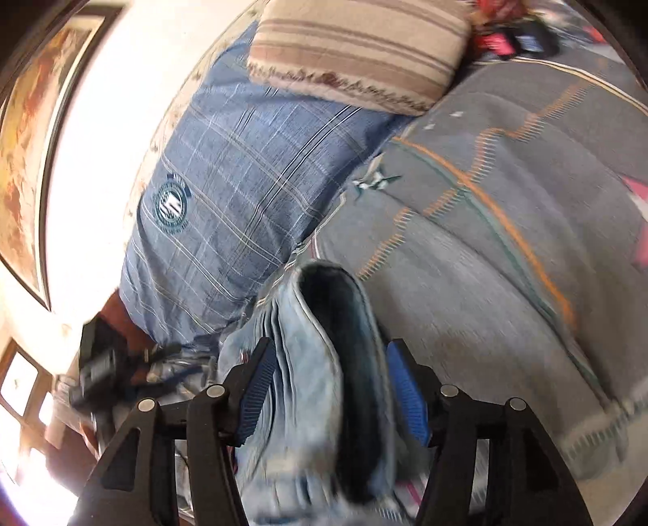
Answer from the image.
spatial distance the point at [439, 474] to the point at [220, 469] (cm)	5.6
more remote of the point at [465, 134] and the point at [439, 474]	point at [465, 134]
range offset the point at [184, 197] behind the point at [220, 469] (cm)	46.0
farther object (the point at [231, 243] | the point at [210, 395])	point at [231, 243]
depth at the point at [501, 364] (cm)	9.5
